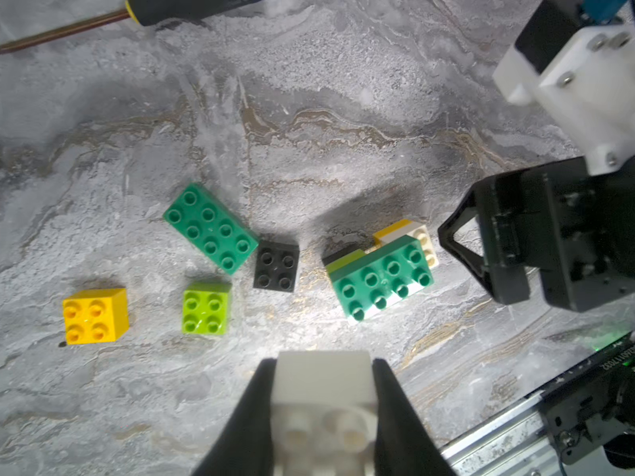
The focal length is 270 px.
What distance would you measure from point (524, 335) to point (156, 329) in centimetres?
33.8

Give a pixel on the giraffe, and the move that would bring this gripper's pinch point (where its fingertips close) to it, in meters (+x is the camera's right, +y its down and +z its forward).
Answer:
(381, 276), offset (0.039, -0.023, 0.079)

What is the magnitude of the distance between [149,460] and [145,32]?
12.65 inches

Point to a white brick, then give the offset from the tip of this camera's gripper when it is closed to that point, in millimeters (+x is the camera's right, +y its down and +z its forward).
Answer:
(324, 391), offset (-1, -7, -21)

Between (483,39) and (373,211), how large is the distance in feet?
0.528

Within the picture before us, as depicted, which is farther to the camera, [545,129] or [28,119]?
[545,129]

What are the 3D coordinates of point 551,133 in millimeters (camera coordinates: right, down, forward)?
(210, -88, 230)

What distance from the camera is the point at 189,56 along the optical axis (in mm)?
195

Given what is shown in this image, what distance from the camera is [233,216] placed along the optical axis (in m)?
0.209

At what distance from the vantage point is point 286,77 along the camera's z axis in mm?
203

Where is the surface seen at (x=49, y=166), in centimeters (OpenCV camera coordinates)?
(-19.4, -4.9, 19.9)

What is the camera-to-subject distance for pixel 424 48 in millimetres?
209

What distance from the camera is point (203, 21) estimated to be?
19.2 centimetres

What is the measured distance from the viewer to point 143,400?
0.234m

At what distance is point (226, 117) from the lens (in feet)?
0.670

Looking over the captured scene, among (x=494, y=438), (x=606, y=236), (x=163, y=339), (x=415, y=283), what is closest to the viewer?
(x=606, y=236)

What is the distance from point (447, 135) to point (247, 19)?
17.9 cm

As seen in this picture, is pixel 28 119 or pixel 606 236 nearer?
pixel 606 236

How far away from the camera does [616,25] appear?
0.117 metres
